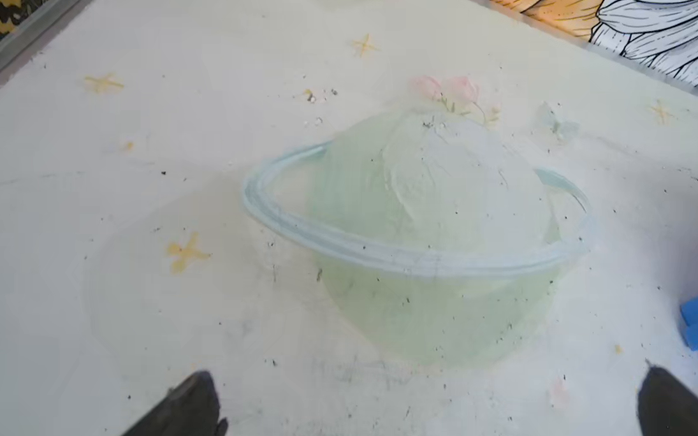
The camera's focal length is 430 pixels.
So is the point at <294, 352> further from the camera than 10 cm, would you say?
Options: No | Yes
Yes

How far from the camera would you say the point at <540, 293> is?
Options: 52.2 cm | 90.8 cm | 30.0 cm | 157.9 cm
30.0 cm

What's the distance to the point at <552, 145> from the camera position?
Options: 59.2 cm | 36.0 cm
36.0 cm

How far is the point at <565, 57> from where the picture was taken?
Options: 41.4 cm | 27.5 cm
41.4 cm

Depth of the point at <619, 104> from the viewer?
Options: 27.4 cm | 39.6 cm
39.6 cm

